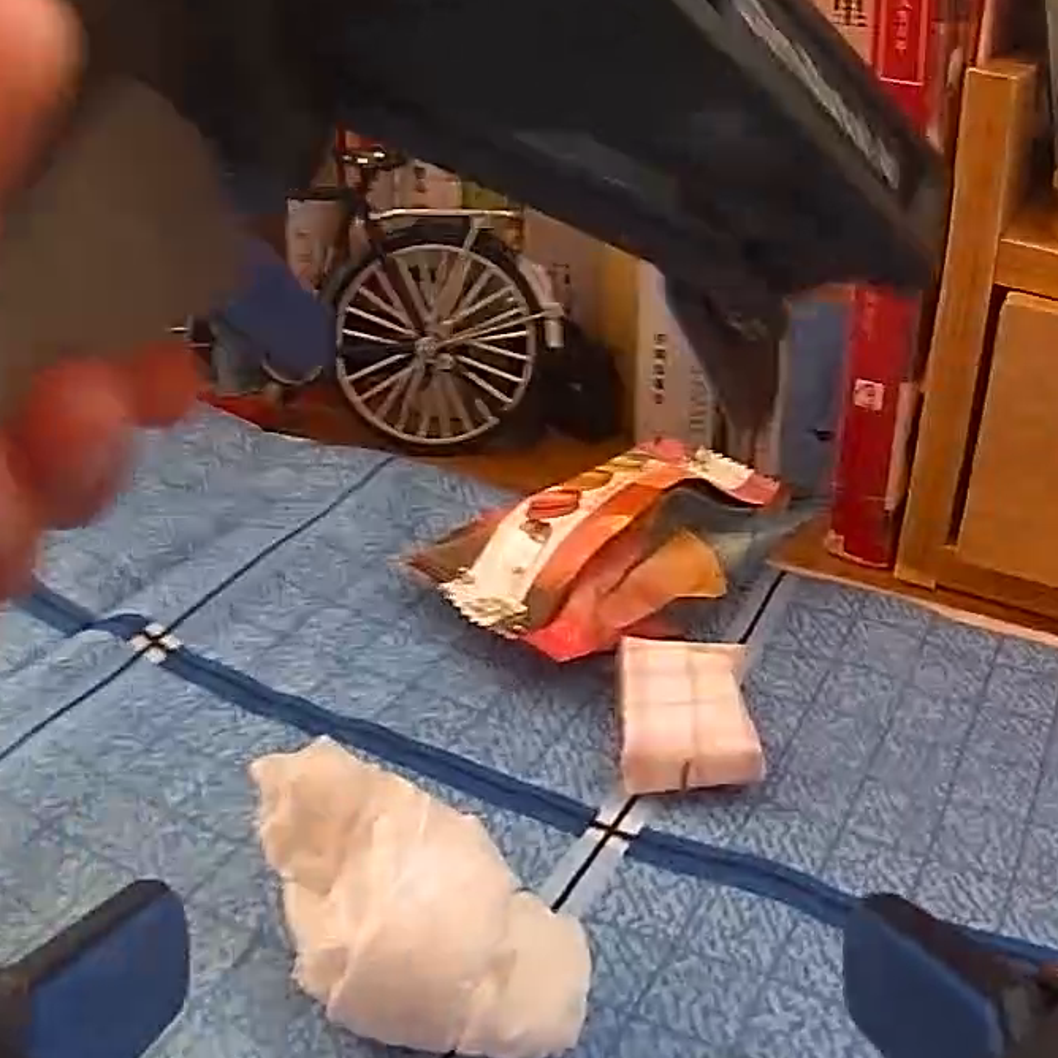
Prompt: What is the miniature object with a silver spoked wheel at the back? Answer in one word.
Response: Bicycle

Prompt: I'd like to know the width of the packet at (688,715).
Response: ~0.026m

Prompt: Next: the crumpled white tissue at (418,903) or the wrapper at (602,547), which is closer to the camera?
Response: the crumpled white tissue

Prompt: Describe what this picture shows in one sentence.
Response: A gripper hovers over a blue patterned cloth holding a crumpled white item, a small pale pink checked block and a colourful wrapper, with a model bicycle and books behind.

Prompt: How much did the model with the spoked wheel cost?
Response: The photo can't tell me its price.

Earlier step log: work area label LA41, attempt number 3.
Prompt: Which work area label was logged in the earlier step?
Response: Label LA41

